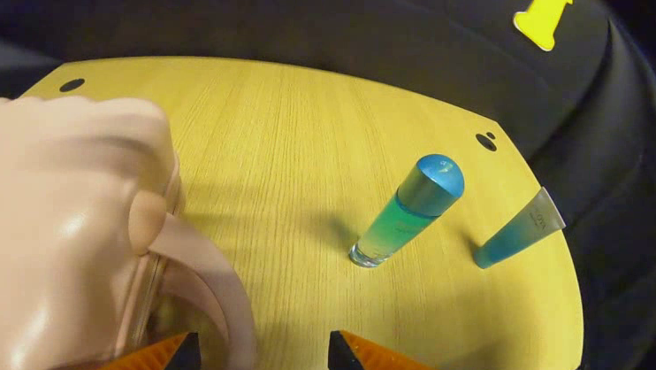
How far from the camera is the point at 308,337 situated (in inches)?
8.43

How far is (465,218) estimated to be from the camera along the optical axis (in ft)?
1.211

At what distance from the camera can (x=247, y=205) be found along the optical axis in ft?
0.946

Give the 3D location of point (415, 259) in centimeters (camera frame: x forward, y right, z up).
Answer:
(29.9, 10.1, -9.1)

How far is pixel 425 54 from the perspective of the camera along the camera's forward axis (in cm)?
47.3

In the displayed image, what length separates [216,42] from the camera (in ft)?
1.412

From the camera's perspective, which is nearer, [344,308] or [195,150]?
[344,308]

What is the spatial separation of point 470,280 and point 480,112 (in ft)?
1.605

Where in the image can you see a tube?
(517, 229)

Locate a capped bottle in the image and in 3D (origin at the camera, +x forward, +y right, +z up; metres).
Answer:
[407,211], at (0.200, 0.058, -0.021)

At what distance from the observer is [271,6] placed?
0.375m

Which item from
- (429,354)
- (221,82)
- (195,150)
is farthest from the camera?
(221,82)

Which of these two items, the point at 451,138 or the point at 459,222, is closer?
the point at 459,222

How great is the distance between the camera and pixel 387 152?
1.358 ft

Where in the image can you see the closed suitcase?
(35,240)

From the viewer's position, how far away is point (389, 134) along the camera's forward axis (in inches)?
17.48

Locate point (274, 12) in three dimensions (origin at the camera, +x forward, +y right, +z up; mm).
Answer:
(388, -67, 329)

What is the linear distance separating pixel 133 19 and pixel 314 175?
45.7 centimetres

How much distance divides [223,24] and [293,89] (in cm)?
18.6

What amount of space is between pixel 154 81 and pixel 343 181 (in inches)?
14.65
